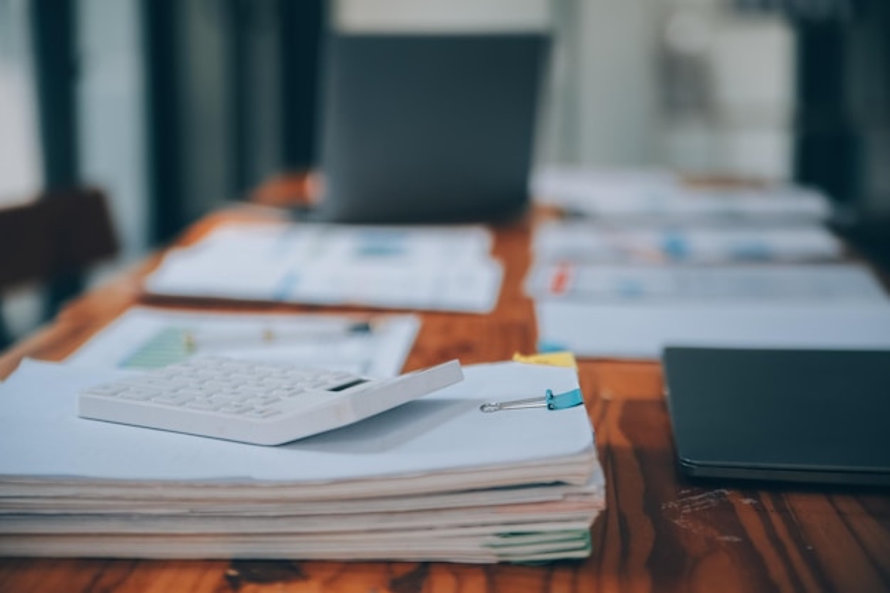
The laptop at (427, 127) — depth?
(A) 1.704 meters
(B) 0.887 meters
(A) 1.704 meters
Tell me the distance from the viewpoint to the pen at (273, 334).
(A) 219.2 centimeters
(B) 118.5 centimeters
(B) 118.5 centimeters
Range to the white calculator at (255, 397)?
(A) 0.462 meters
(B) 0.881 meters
(B) 0.881 meters
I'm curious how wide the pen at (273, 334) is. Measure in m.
0.010 meters
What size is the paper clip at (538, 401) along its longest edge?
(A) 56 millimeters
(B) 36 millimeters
(A) 56 millimeters
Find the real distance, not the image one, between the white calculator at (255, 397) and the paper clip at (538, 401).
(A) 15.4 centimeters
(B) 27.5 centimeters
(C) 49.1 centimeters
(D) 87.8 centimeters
(A) 15.4 centimeters
